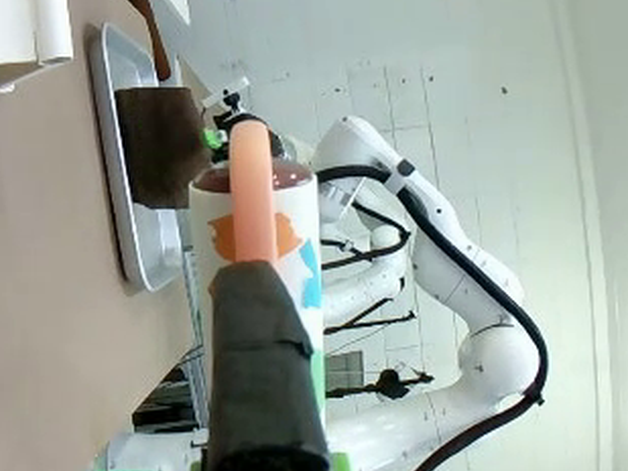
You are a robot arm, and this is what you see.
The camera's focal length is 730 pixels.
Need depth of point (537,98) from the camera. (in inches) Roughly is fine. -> Close to 159 inches.
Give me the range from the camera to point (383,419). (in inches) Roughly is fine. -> Looks like 41 inches.
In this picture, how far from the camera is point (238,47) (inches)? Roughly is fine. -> Approximately 162 inches.
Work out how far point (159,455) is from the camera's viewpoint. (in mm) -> Depth: 1115 millimeters.
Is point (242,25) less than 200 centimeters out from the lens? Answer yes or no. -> No.
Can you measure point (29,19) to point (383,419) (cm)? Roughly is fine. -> Roughly 77 centimeters.
